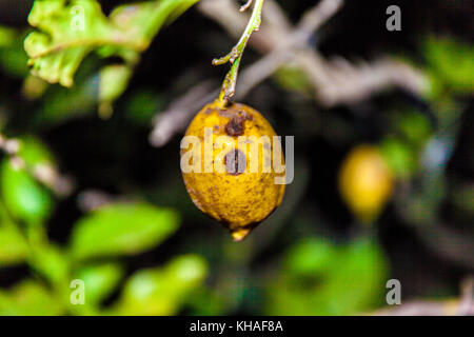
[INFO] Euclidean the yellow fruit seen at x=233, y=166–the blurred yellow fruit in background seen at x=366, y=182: 335 mm
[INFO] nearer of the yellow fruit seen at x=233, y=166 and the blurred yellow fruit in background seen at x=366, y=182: the yellow fruit
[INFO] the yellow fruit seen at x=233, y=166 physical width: 57 mm
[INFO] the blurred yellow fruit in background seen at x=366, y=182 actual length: 74 mm
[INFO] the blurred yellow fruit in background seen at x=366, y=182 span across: 52 mm
